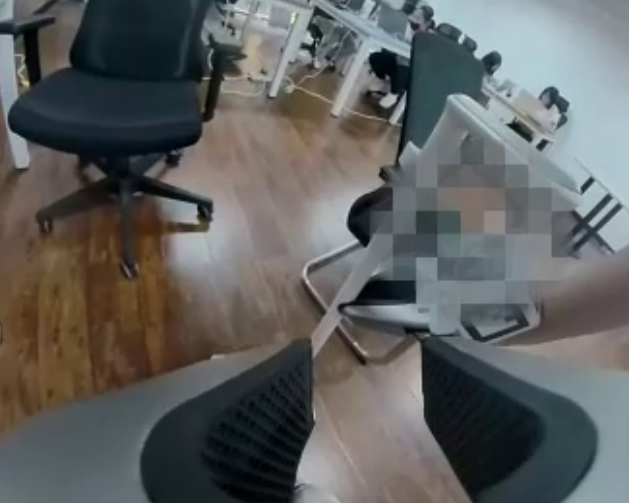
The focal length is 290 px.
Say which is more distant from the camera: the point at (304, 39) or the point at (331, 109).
point at (304, 39)
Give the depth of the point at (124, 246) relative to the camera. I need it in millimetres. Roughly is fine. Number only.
916
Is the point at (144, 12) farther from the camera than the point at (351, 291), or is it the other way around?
point at (144, 12)
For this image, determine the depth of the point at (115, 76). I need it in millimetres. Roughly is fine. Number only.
811
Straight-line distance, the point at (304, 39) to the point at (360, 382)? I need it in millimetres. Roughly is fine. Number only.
3471
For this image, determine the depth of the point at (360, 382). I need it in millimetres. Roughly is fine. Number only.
1025
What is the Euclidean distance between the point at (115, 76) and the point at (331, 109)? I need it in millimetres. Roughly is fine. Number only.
1771
